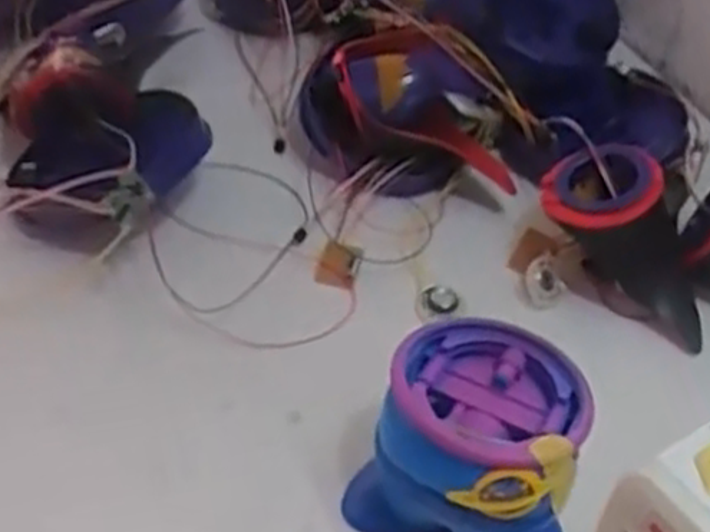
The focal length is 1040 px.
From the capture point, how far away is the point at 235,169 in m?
0.61

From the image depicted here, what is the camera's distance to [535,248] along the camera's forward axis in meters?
0.56

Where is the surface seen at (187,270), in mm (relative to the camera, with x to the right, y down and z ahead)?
(-86, 2, 544)

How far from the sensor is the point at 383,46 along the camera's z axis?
2.006 feet

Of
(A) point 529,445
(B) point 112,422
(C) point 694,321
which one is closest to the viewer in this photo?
(A) point 529,445

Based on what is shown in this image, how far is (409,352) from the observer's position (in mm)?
422

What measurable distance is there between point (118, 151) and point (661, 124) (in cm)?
32.1

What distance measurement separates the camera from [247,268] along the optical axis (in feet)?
1.80

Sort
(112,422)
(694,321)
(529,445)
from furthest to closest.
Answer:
1. (112,422)
2. (694,321)
3. (529,445)

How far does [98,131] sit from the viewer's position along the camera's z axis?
1.830 ft

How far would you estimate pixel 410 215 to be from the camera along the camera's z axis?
0.58m

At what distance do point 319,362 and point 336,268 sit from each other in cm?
5.4

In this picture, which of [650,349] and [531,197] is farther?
[531,197]

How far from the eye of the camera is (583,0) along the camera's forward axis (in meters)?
0.63

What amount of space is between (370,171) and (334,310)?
0.09 metres

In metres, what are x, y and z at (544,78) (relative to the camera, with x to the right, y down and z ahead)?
(0.117, -0.116, 0.638)

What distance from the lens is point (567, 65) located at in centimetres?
64.2

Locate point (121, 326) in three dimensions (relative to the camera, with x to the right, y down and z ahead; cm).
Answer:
(-11.8, 3.1, 54.0)

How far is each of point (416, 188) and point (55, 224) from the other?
0.20 metres

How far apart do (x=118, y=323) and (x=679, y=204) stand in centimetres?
31.6

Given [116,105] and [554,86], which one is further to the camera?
[554,86]

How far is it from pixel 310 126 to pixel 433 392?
22.7 centimetres

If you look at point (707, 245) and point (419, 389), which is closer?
point (419, 389)
